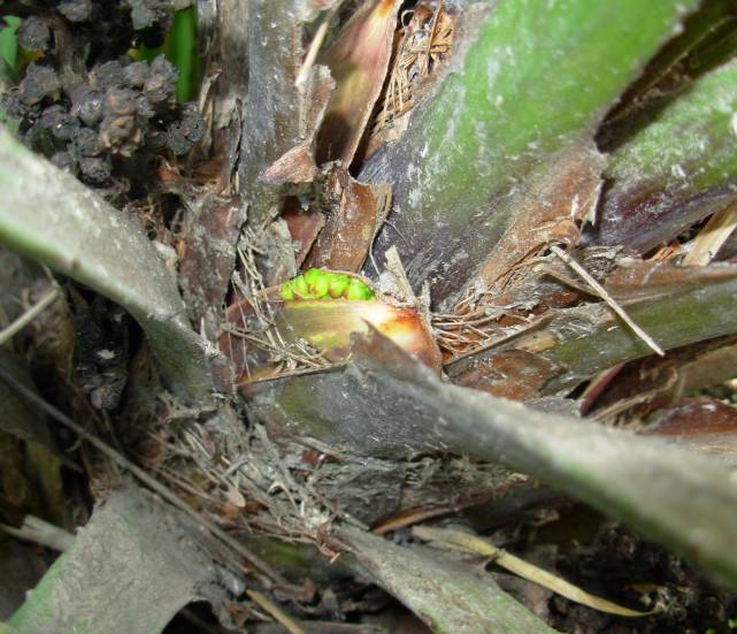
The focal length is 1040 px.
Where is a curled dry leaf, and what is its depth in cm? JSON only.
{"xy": [348, 221], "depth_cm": 52.8}
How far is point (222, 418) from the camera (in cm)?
58.7
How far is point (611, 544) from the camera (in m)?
0.688
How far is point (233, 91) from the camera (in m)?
0.557
